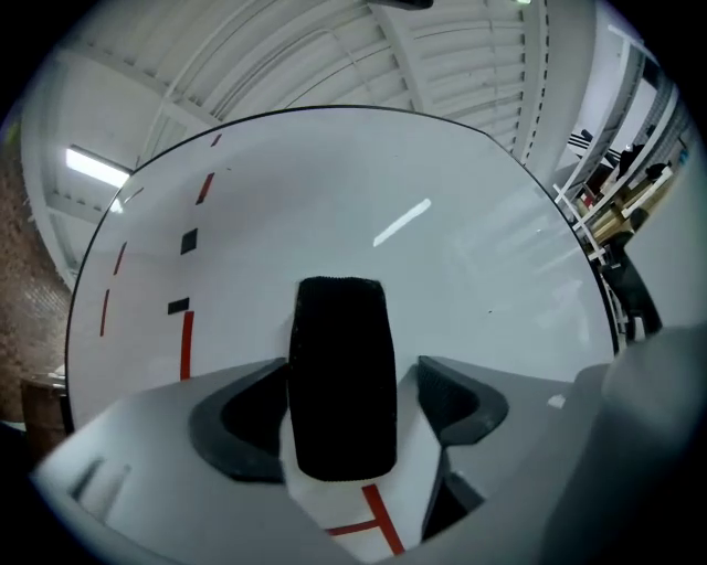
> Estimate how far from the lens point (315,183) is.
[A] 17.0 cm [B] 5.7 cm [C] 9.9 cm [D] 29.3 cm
A
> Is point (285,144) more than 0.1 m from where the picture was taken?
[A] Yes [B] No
A
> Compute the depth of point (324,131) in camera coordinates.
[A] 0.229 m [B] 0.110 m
A
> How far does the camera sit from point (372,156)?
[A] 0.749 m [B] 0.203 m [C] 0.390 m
B
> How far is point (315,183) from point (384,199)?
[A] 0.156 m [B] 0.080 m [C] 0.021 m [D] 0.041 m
B
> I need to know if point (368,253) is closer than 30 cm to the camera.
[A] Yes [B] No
A
